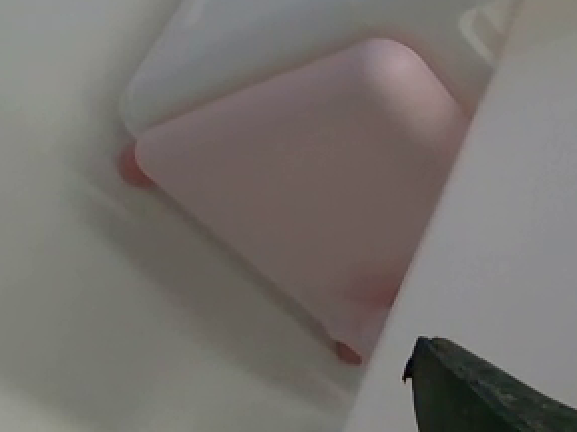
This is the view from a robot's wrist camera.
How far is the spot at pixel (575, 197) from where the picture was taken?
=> 8.6 inches
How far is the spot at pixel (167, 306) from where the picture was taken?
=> 20.4 inches
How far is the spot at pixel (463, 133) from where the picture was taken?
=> 11.8 inches
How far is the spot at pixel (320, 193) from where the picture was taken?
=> 14.2 inches
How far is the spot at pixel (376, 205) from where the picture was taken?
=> 13.8 inches
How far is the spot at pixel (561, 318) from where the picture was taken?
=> 7.9 inches
